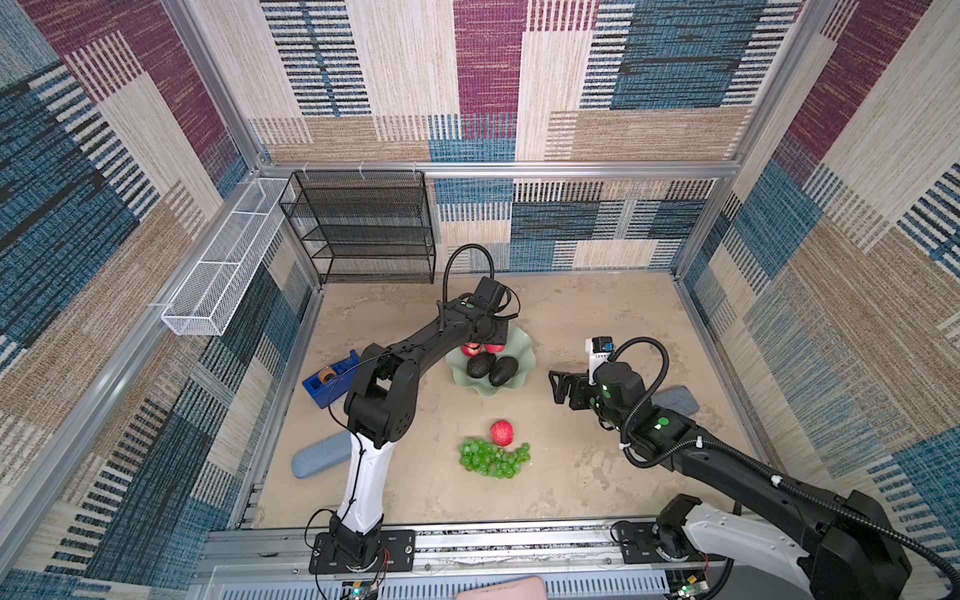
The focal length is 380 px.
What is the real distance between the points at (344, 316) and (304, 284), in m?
0.204
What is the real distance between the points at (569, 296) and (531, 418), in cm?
43.8
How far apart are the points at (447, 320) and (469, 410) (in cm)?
34.3
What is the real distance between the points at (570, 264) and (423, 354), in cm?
80.2
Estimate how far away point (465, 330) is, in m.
0.698
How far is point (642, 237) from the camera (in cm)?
118.5
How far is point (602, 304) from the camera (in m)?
1.163
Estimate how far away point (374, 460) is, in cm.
58.2
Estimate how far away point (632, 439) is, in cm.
60.1
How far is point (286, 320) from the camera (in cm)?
109.3
